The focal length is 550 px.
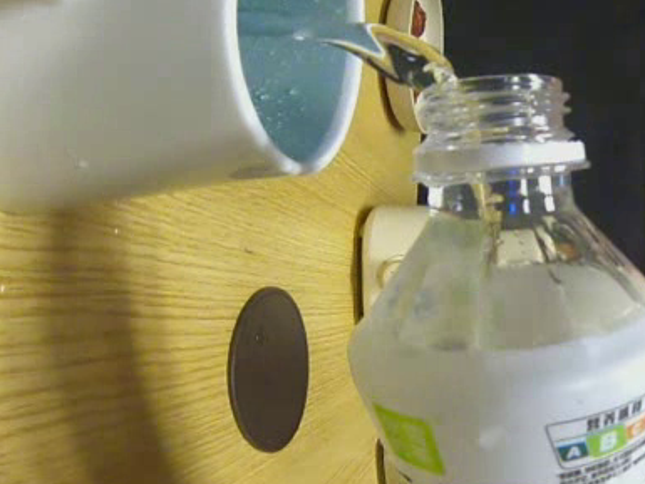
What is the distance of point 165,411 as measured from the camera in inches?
8.35

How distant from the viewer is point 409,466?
8.7cm

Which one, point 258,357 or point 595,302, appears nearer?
point 595,302

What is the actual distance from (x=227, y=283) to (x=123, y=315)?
0.077m

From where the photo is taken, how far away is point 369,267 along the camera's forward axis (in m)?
0.437

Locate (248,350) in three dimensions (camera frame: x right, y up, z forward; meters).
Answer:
(-0.040, -0.061, 0.280)

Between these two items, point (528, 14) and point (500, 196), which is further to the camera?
point (528, 14)

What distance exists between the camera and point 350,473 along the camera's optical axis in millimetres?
391

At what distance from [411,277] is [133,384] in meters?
0.149

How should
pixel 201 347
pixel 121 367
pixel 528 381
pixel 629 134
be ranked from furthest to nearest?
1. pixel 629 134
2. pixel 201 347
3. pixel 121 367
4. pixel 528 381

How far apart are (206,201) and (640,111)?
24.60 inches

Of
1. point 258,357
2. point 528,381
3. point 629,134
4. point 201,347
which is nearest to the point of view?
point 528,381

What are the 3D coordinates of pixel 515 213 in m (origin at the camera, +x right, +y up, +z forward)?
(0.030, 0.006, 0.084)

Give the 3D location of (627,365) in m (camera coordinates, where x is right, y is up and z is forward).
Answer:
(0.043, -0.020, 0.067)

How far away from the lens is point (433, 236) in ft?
0.303

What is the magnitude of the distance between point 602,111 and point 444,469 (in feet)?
2.313

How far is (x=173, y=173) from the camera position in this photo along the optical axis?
4.03 inches

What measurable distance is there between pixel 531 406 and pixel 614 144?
0.681 meters

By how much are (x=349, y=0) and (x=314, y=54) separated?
18 millimetres

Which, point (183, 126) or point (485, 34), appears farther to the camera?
point (485, 34)

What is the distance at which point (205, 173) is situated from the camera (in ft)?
0.336

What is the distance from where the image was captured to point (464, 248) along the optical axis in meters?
0.086

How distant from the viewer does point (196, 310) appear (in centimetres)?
24.4
